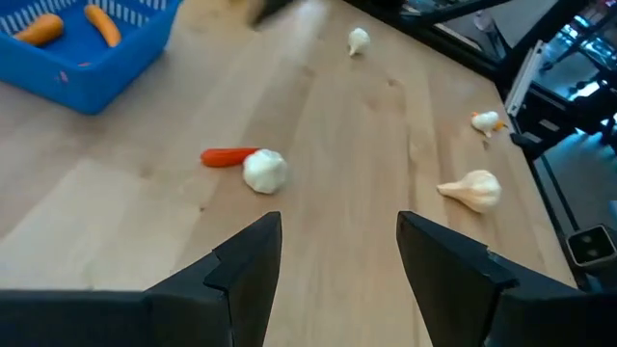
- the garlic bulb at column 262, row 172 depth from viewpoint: 25.3 cm
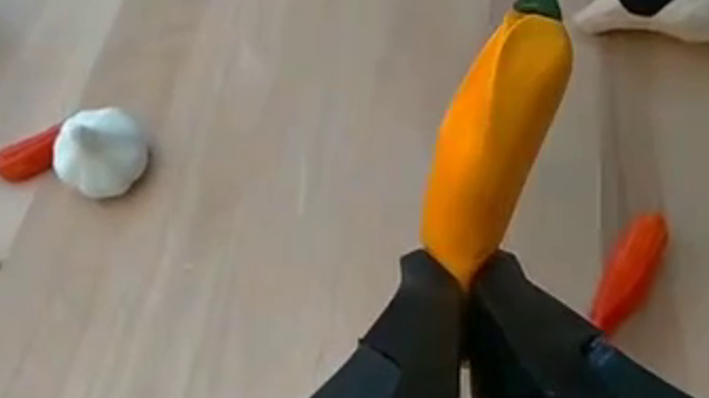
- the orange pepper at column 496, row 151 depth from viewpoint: 9.5 cm
